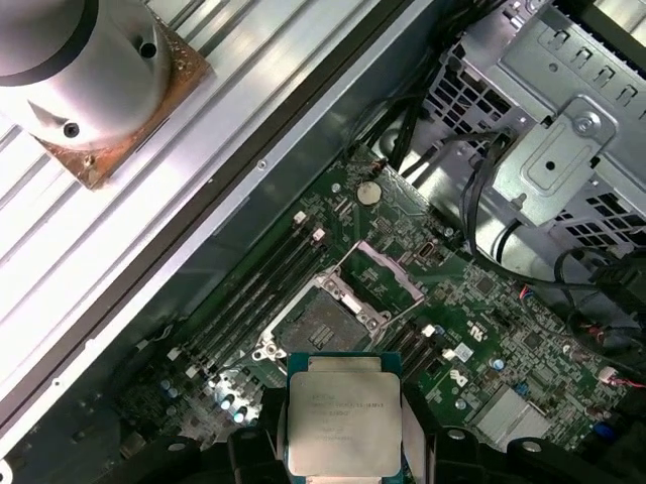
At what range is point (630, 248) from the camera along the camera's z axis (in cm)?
29.2

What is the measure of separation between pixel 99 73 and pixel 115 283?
193 mm

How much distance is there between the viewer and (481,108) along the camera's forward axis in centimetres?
29.0

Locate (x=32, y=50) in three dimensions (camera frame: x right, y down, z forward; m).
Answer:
(-0.182, -0.124, 0.251)

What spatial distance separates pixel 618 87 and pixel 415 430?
262 mm

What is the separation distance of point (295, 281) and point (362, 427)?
0.620ft

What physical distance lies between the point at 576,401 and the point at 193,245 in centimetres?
32.5

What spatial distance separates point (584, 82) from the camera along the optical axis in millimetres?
256

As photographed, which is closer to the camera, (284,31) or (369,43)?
(369,43)

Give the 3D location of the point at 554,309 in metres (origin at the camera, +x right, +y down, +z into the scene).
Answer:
(0.200, 0.054, 0.339)

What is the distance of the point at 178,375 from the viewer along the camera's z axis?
32.6 cm

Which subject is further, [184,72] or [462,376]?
[184,72]

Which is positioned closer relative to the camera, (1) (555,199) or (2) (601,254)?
(1) (555,199)

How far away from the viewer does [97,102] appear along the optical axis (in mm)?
307

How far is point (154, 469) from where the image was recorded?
0.306ft

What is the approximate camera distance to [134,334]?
0.256 meters

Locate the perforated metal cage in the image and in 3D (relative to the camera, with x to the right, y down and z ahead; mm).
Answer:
[575, 132], at (164, -73, 255)

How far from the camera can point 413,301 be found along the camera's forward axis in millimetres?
329
